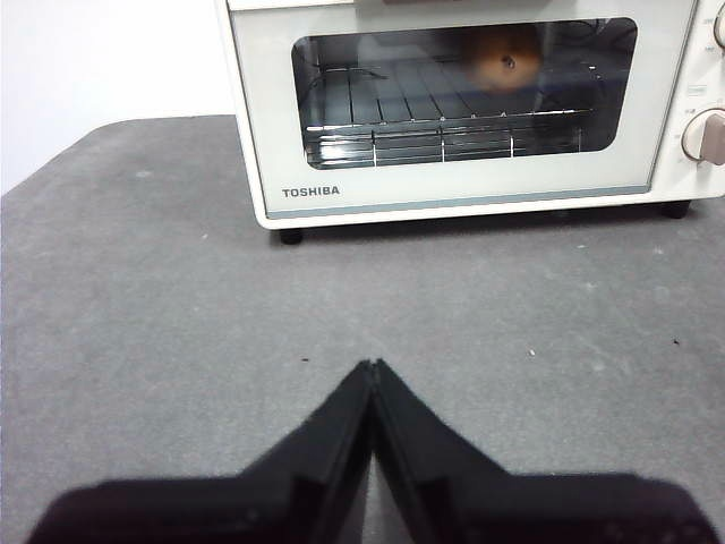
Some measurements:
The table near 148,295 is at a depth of 14.4 in.
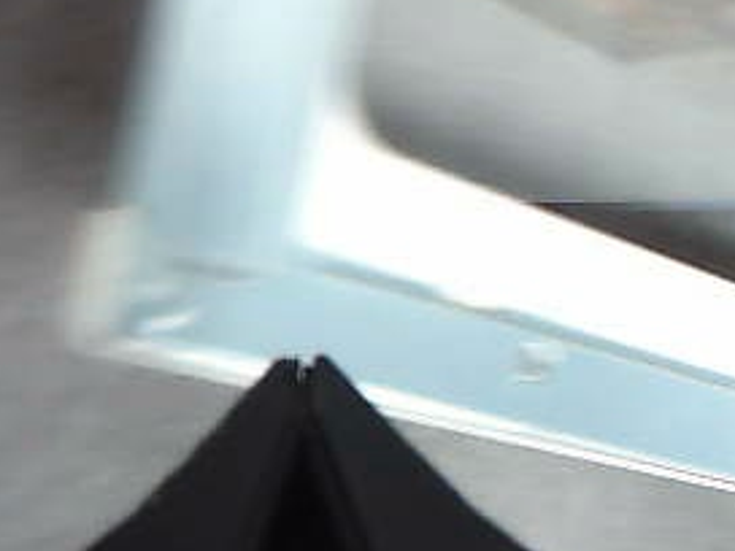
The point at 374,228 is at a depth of 7.8 in.
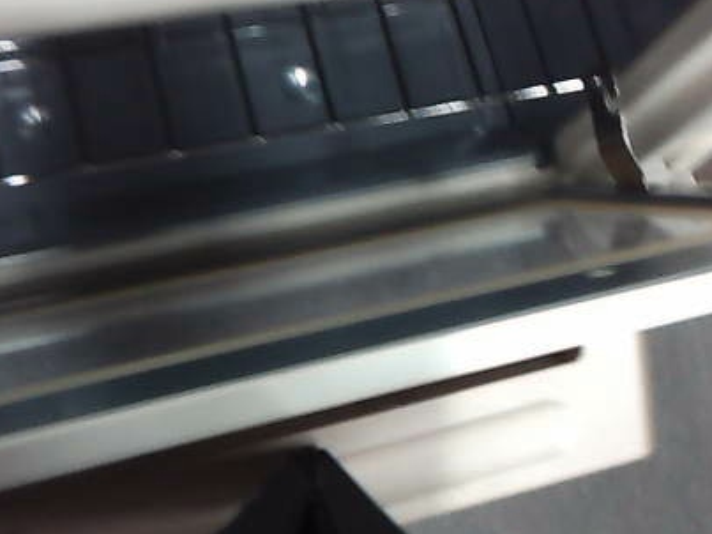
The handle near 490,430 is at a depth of 6.2 in.
